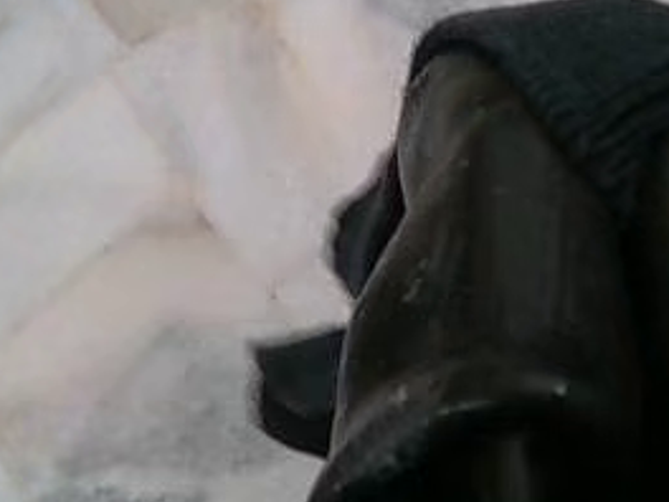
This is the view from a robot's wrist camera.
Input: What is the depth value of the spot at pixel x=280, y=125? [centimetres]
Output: about 94.8 centimetres
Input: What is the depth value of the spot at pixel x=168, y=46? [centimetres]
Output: about 98.4 centimetres
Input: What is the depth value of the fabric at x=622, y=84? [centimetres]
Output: about 7.1 centimetres
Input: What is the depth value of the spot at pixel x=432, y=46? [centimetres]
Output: about 8.6 centimetres
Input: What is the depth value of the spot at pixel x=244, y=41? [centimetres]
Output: about 97.9 centimetres
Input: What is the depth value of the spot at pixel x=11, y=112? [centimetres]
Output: about 98.0 centimetres
